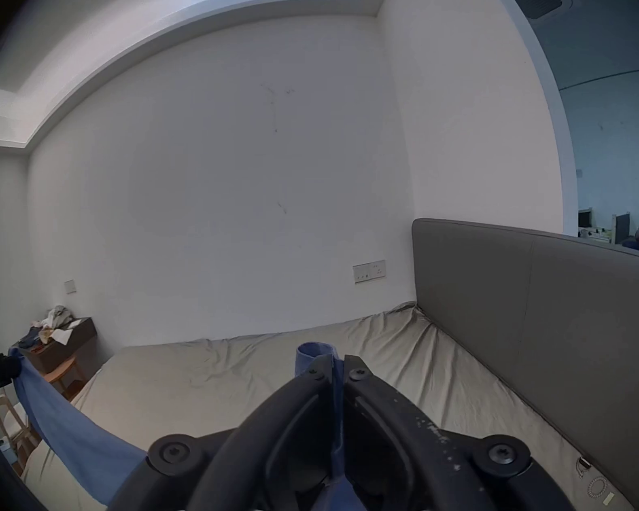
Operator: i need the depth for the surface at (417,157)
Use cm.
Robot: 99.7 cm from the camera.
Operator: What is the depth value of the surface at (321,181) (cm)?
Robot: I'd say 108.7 cm.
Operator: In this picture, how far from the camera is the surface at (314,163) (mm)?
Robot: Maybe 1069 mm.
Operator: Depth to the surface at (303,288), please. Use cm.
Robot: 117.7 cm from the camera.
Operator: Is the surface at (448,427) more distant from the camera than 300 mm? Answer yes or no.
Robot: Yes
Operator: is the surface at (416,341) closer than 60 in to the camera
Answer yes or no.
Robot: Yes
